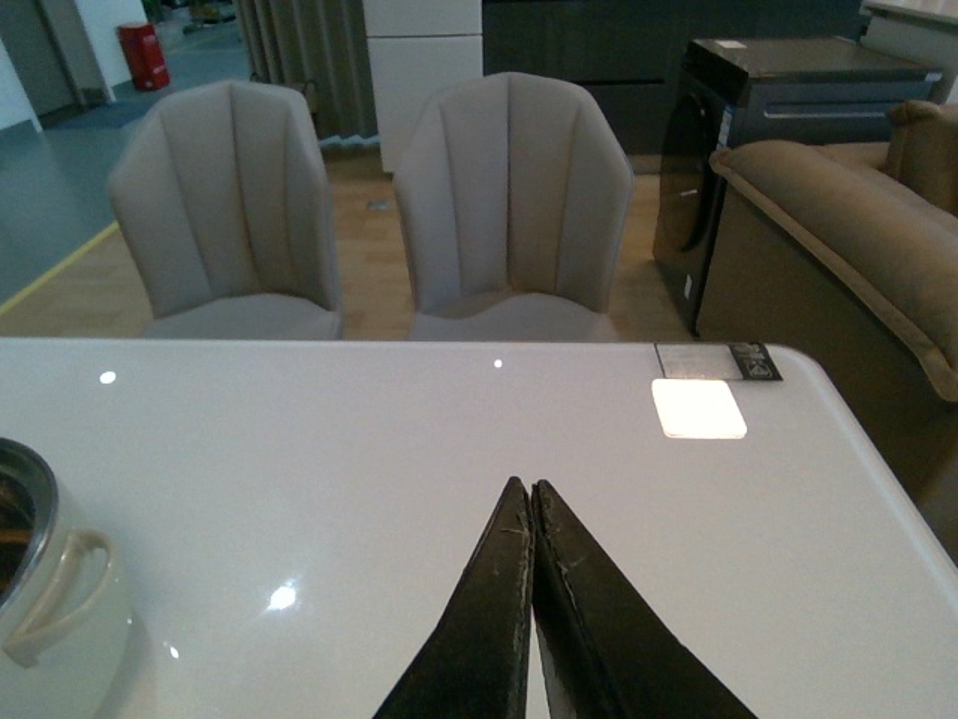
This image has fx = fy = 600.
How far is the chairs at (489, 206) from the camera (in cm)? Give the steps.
Real span ≈ 43.5 cm
Endpoints: (398, 206), (627, 206)
Span in the image = 627 − 398 = 229 px
Distance = focal length × real span ÷ span in the image = 600 × 43.5 ÷ 229 = 114.0 cm
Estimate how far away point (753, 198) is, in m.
1.48
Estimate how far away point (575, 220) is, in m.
1.18
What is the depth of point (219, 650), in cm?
43.2
